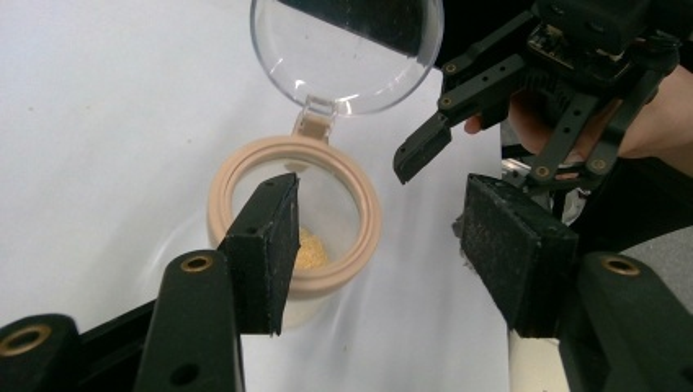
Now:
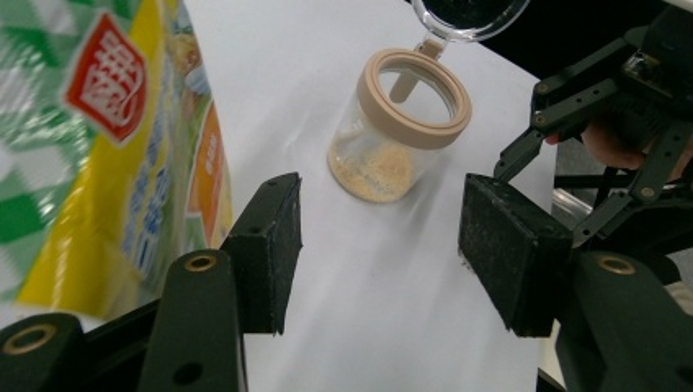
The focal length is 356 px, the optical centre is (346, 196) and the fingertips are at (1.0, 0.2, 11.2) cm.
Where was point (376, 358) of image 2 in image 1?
out of view
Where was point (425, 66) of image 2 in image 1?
[311, 154]
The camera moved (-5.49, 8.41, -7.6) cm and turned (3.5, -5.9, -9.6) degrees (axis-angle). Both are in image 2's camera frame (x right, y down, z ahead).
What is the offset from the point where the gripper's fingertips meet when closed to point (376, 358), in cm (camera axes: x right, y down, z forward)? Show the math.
In image 1: out of view, so can't triangulate
Estimated depth ≈ 23.4 cm
Right of the camera = (x − centre x) × depth ÷ focal length = (376 − 346) × 23.4 ÷ 356 = 2.0 cm
Down from the camera = (y − centre y) × depth ÷ focal length = (358 − 196) × 23.4 ÷ 356 = 10.6 cm
From the fingertips = (right, down, depth) − fingertips = (2.0, 10.6, 23.4) − (1.0, 0.2, 11.2) = (1.0, 10.4, 12.2) cm
Would the fingertips close on that exact spot? no
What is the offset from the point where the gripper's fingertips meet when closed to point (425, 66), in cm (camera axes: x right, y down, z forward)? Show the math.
In image 1: (311, 154)
Lens distortion: small
With the camera's turn undone = (311, 154) rotated by (-3.5, 5.9, 9.6) degrees = (353, 174)
Parallax in y = 174 − 66 = 108 px
Pixels from centre = 174 − 196 = -22 px
Depth = (focal length × move down − pixels from centre × move ahead) ÷ parallax = (356 × 8.41 − (-22) × (-7.6)) ÷ 108 = (2993.96 − 167.2) ÷ 108 = 2826.76 ÷ 108 = 26.2 cm
Right of the camera = (x − centre x) × depth ÷ focal length = (425 − 346) × 26.2 ÷ 356 = 5.8 cm
Down from the camera = (y − centre y) × depth ÷ focal length = (66 − 196) × 26.2 ÷ 356 = -9.6 cm
From the fingertips = (right, down, depth) − fingertips = (5.8, -9.6, 26.2) − (1.0, 0.2, 11.2) = (4.8, -9.8, 15.0) cm
Would the fingertips close on that exact spot? no
